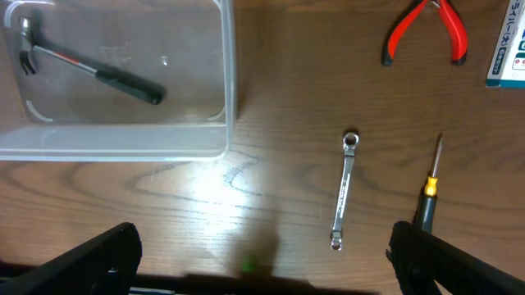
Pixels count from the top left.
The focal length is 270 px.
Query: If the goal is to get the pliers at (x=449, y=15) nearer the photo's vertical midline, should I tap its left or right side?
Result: right
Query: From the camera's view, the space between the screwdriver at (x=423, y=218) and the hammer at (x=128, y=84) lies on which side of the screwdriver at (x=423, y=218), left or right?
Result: left
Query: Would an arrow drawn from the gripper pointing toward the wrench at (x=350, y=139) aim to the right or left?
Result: right
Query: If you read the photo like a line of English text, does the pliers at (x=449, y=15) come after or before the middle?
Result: after
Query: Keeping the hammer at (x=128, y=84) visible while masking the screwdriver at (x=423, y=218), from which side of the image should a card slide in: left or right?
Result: right
